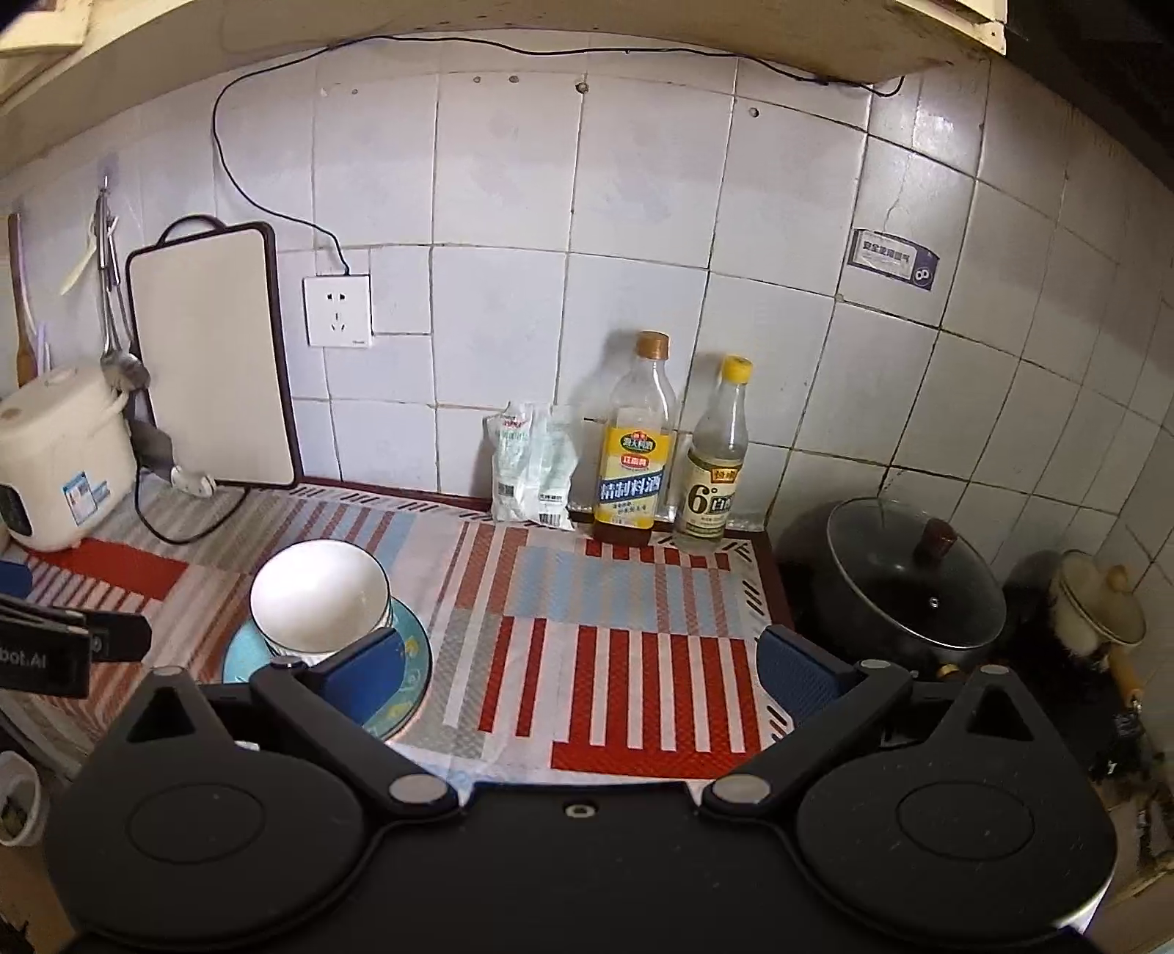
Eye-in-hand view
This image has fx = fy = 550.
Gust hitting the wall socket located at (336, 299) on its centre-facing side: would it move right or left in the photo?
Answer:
left
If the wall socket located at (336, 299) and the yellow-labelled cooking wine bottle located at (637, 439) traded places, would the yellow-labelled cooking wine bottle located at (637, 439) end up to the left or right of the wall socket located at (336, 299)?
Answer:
left
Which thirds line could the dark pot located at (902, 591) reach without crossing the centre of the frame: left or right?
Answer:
right
